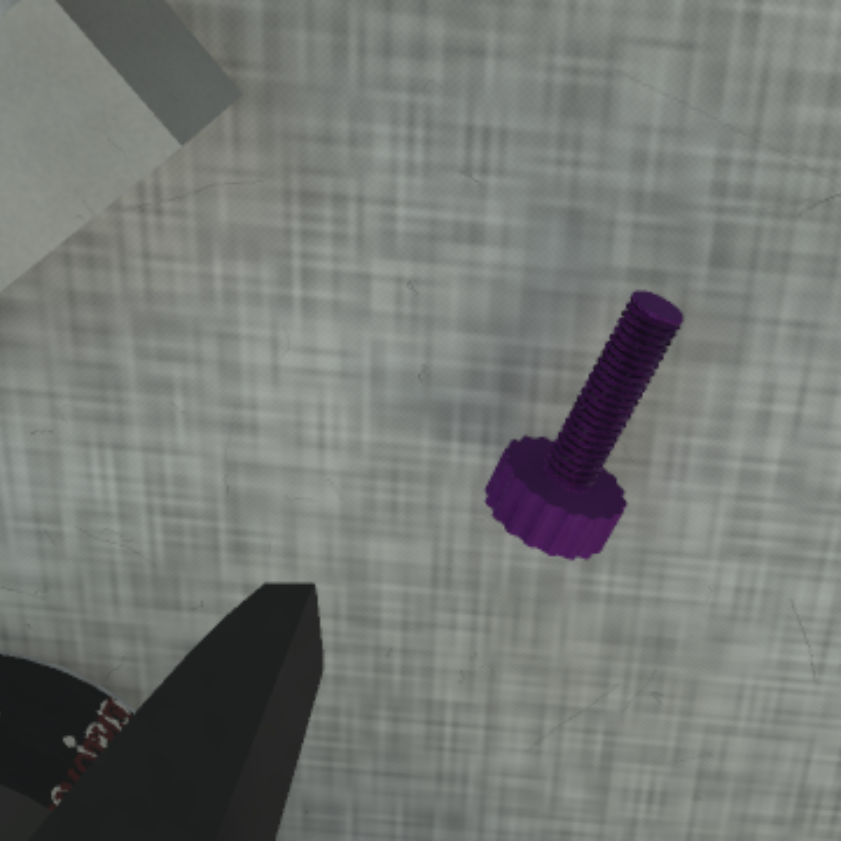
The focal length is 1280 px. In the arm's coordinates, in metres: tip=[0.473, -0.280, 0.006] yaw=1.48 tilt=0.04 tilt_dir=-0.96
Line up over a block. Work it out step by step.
Block: at (5, 167)
Where the gripper would land: (708, 471)
Gap right in the image ≈ -0.084 m
Gap up in the image ≈ 0.054 m
Image right, in the arm's axes = (cos(yaw), sin(yaw)) = (cos(1.48), sin(1.48)) = (0.091, 0.996)
Image up, in the arm's axes = (-sin(yaw), cos(yaw)) = (-0.996, 0.091)
Move = gap right × image right + gap up × image up = -0.084 × (0.091, 0.996) + 0.054 × (-0.996, 0.091) = (-0.061, -0.079) m
Target = tip + move = (0.473, -0.280) + (-0.061, -0.079) = (0.412, -0.359) m
Distance to move = √((-0.061)² + (-0.079)²) = 0.100 m
Lined up before the move (within 0.02 m)? 0.100 ≥ 0.02, so no
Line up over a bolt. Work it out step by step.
Bolt: at (566, 475)
Where the gripper would land: (708, 471)
Gap right in the image ≈ -0.021 m
Gap up in the image ≈ 0.006 m
Image right, in the arm's axes = (cos(yaw), sin(yaw)) = (cos(1.48), sin(1.48)) = (0.091, 0.996)
Image up, in the arm's axes = (-sin(yaw), cos(yaw)) = (-0.996, 0.091)
Move = gap right × image right + gap up × image up = -0.021 × (0.091, 0.996) + 0.006 × (-0.996, 0.091) = (-0.008, -0.020) m
Target = tip + move = (0.473, -0.280) + (-0.008, -0.020) = (0.465, -0.300) m
Distance to move = √((-0.008)² + (-0.020)²) = 0.022 m
Lined up before the move (within 0.02 m)? 0.022 ≥ 0.02, so no
